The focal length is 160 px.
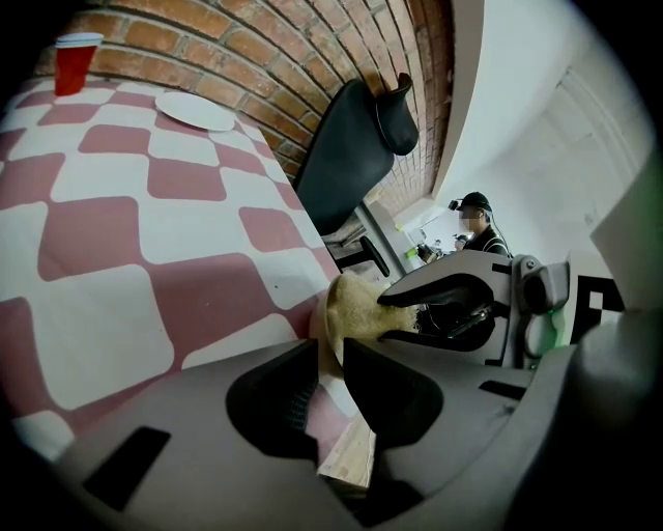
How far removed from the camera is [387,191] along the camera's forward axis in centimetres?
128.7

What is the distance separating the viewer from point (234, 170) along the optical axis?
17.9 centimetres

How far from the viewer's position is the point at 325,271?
226 millimetres

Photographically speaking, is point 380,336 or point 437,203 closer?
point 380,336

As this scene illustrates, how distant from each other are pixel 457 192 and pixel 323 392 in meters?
2.93

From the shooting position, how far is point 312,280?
0.20m

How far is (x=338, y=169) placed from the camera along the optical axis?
0.45 metres

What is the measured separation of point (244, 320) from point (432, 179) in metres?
2.14

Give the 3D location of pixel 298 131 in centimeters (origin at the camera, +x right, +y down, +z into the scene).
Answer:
(-10.3, -41.9, 40.8)

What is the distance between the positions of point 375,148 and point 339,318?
23.76 inches

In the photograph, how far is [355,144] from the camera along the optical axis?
0.41 meters

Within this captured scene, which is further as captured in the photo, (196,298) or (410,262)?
(410,262)

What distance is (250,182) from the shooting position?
195mm

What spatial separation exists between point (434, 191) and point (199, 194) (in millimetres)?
2408

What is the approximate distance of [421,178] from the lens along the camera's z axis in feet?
4.41

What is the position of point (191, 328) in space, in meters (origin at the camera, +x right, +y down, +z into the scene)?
(-0.093, 0.043, 0.079)

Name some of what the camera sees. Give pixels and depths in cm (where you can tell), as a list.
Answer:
- sponge (356, 304): 12.8 cm
- person (478, 224)
